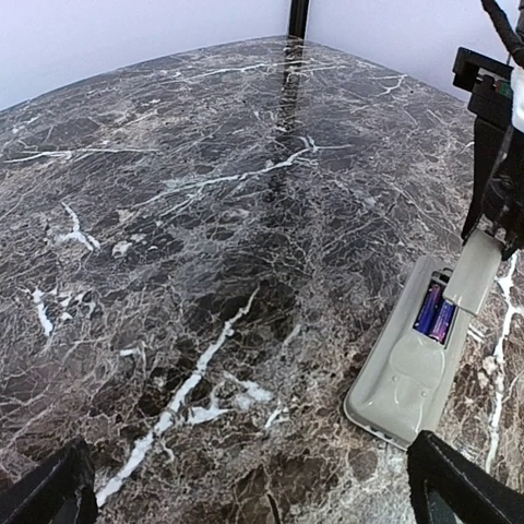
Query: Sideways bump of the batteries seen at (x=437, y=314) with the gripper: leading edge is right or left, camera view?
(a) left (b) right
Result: b
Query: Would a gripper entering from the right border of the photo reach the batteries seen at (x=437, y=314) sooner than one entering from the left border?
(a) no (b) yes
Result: b
